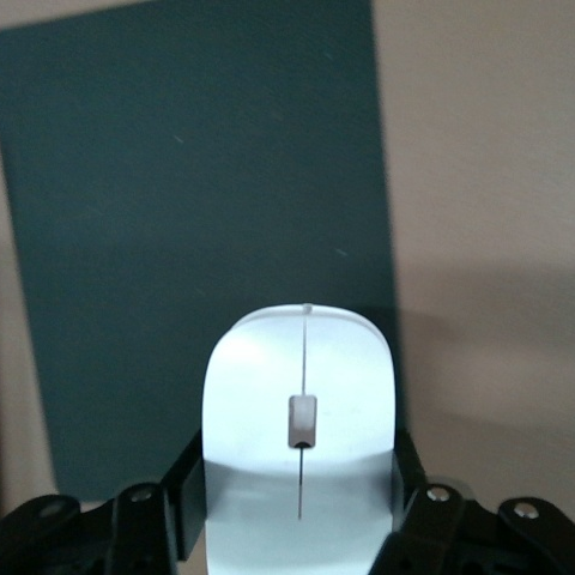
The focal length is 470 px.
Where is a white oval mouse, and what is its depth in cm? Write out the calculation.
Pixel: (297, 424)
Edge pixels: (203, 439), (393, 439)
Size in pixels = 393 − 203 = 190 px
Real size ≈ 5.6 cm
Depth = focal length × real size / size in pixels = 470 × 5.6 / 190 = 13.9 cm
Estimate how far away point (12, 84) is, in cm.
19.3
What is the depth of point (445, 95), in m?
0.170
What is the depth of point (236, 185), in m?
0.182
